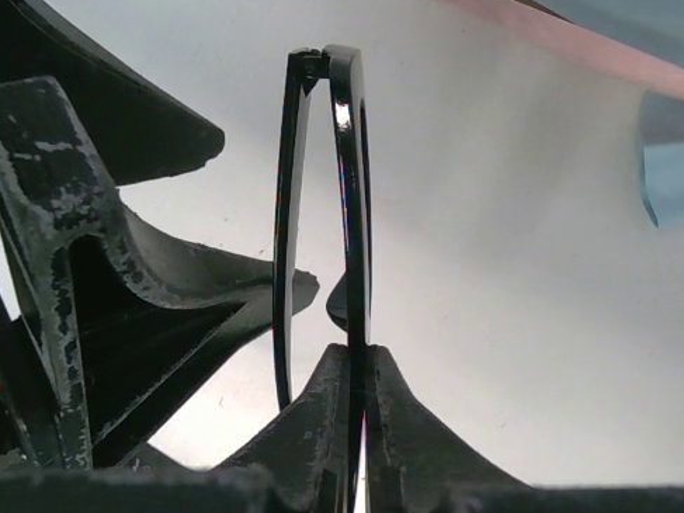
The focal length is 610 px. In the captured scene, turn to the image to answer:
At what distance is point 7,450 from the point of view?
0.12 metres

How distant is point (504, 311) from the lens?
28.3 cm

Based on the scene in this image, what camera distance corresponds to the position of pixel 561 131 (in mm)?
283

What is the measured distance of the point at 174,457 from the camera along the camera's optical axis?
30.9 centimetres

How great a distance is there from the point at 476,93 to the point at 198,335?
20.1 cm

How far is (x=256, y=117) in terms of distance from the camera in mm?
310

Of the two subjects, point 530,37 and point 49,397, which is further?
point 530,37

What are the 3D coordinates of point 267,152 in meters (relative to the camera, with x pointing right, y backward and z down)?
(-0.037, -0.308, -0.052)

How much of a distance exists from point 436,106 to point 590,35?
0.08 meters

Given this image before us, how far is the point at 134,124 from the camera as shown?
0.17 metres

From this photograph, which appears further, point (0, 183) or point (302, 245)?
point (302, 245)

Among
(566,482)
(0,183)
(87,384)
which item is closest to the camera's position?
(0,183)

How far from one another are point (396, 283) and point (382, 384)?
18.1 centimetres

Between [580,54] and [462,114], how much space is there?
6.6 centimetres

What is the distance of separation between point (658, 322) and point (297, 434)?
23.6 centimetres

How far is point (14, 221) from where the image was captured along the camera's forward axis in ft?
0.23

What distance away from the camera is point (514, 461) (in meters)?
0.28

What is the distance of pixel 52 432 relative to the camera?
0.350 ft

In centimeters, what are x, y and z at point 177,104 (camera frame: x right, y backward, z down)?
(-4.7, -17.8, -4.4)

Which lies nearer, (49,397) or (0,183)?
(0,183)

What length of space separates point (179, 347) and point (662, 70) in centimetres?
20.4

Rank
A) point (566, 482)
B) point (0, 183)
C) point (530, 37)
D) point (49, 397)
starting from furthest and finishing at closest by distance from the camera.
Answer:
point (566, 482), point (530, 37), point (49, 397), point (0, 183)

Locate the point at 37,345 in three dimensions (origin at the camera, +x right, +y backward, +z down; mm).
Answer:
(-47, -95, 14)
